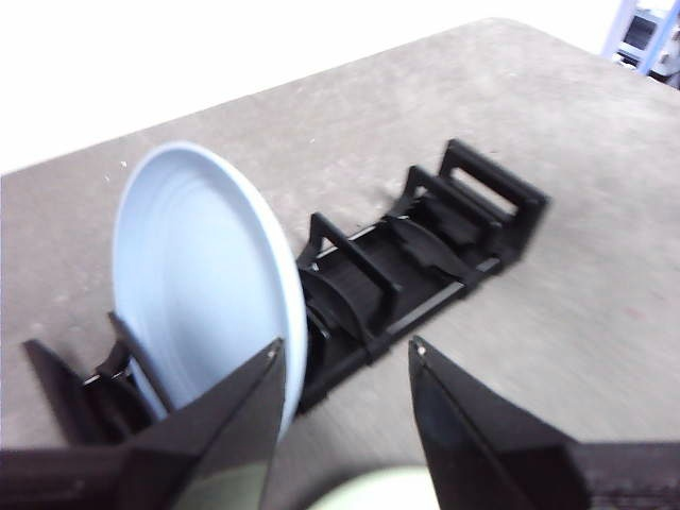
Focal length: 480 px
The gripper's remaining advance to be level with the black rack at (444, 238) is 33 centimeters.
From the hand's current position, the plate at (206, 281) is to the left.
From the hand's current position, the black rack at (444, 238) is to the right.
As far as I can tell, the plate at (206, 281) is 32 centimeters from the camera.
